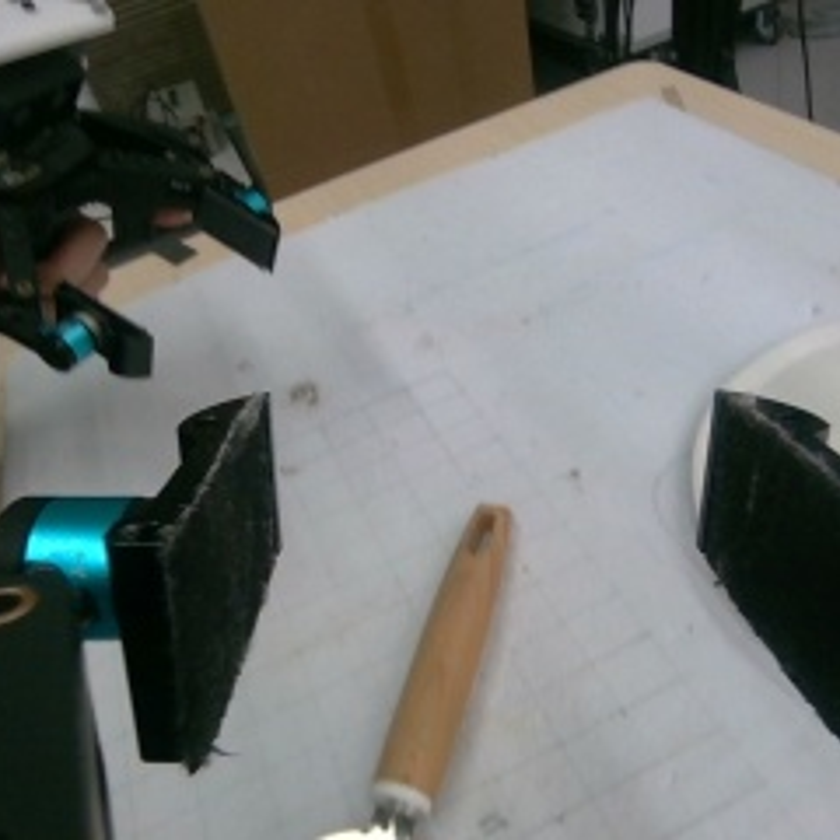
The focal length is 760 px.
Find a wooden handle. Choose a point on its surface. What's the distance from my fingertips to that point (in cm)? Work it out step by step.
Where the fingertips would meet: at (474, 462), depth ≈ 11.2 cm
Wooden handle: at (456, 628), depth ≈ 27.1 cm
Forward = object depth - fingertip depth = 27.1 - 11.2 = 15.9 cm
Right of the fingertips ≈ 0.6 cm
Down from the fingertips ≈ 6.8 cm
Total distance = √(forward² + right² + down²) = √(15.9² + 0.6² + 6.8²) = 17.3 cm
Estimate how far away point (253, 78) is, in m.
1.719
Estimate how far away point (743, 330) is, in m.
0.371
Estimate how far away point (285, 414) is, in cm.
40.4
